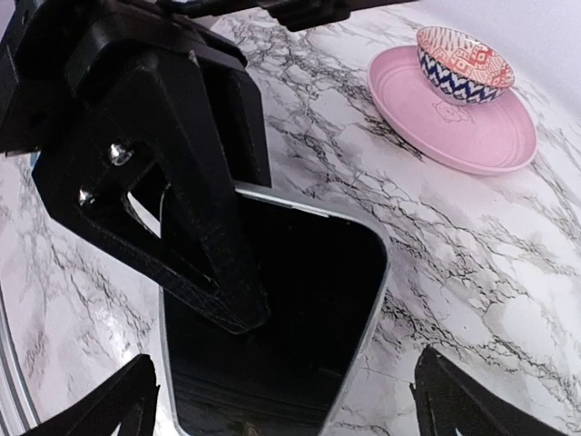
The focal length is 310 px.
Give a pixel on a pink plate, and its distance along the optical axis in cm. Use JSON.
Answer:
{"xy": [472, 146], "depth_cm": 26.6}

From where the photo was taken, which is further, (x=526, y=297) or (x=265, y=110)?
(x=265, y=110)

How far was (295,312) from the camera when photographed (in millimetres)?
93

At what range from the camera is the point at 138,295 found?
0.201 meters

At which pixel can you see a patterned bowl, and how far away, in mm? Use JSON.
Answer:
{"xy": [463, 64], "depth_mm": 307}

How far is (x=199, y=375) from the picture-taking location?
0.367 ft

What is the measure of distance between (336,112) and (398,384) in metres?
0.242

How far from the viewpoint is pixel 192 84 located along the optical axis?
0.072 m

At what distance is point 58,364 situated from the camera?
0.561 feet

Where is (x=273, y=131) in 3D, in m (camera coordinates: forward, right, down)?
(0.278, -0.008, -0.077)

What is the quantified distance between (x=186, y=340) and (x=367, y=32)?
44.5 centimetres

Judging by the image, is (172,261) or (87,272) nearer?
(172,261)

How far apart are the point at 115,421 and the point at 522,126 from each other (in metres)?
0.406

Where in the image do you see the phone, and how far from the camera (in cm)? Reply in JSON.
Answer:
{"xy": [309, 301], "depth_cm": 9.1}

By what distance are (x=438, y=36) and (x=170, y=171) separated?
0.365 meters

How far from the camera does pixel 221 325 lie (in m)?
0.092

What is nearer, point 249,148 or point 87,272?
point 249,148

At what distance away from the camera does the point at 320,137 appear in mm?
274

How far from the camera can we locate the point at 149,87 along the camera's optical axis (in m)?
0.061

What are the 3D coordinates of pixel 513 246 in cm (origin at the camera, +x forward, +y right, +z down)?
(21.6, 19.6, 2.6)
